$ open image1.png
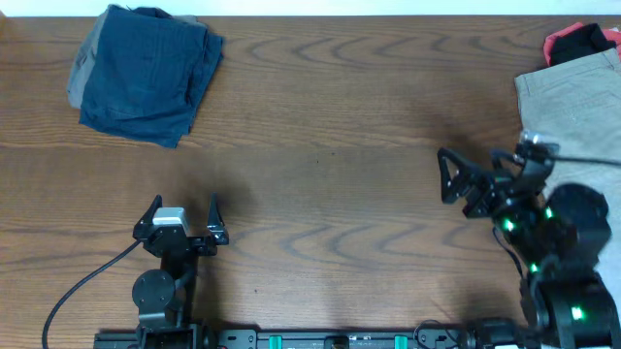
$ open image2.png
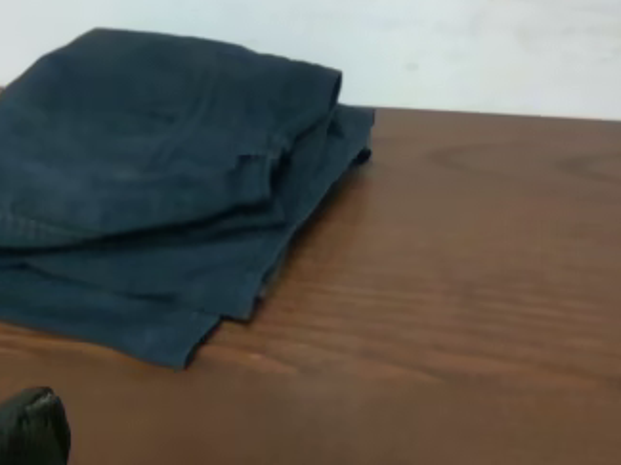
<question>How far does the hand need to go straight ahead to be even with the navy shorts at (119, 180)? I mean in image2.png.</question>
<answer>10.7 in</answer>
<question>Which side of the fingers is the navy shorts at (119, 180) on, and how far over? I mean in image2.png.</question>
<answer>5.8 in left</answer>
